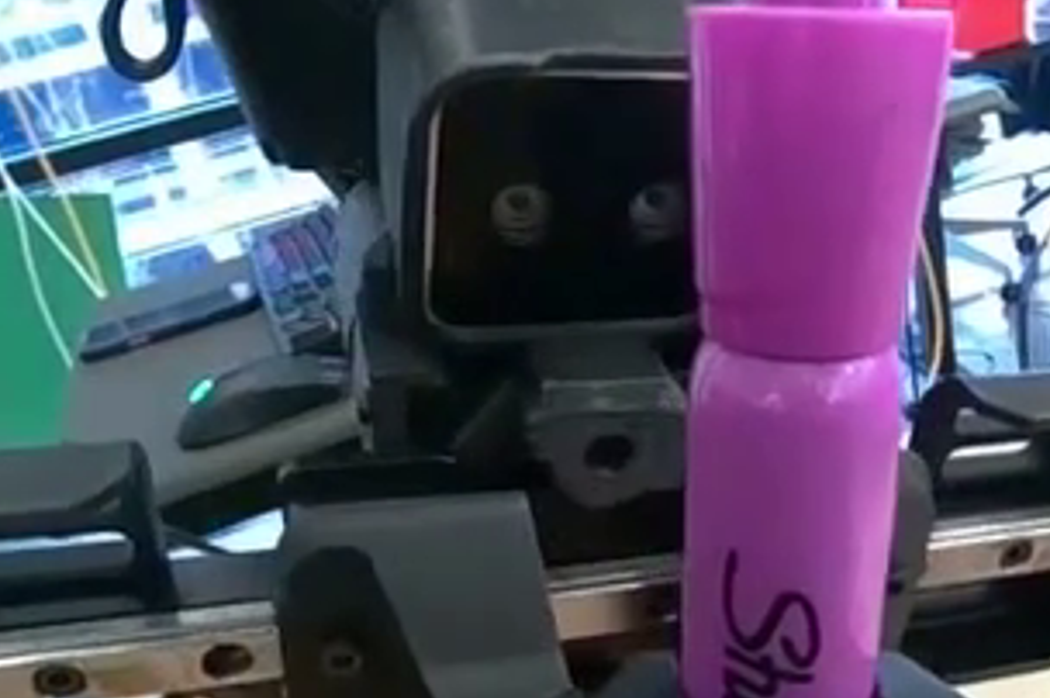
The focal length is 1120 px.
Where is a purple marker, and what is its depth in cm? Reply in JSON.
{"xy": [823, 67], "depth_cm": 7.1}
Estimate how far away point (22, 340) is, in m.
2.907
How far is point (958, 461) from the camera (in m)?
0.181
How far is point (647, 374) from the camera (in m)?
0.163
